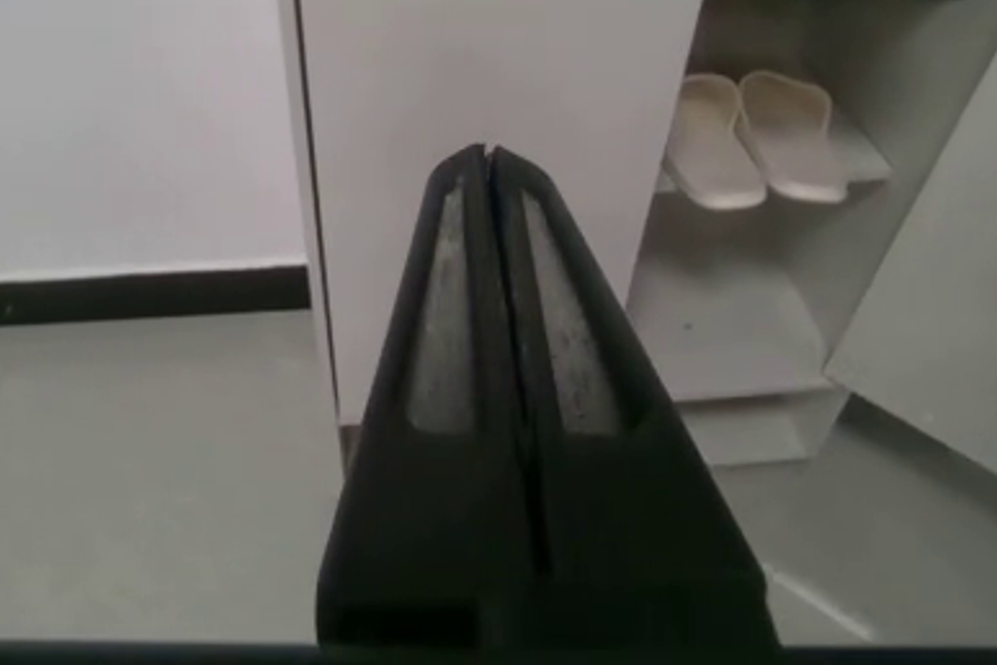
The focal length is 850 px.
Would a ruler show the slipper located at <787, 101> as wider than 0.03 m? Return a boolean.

True

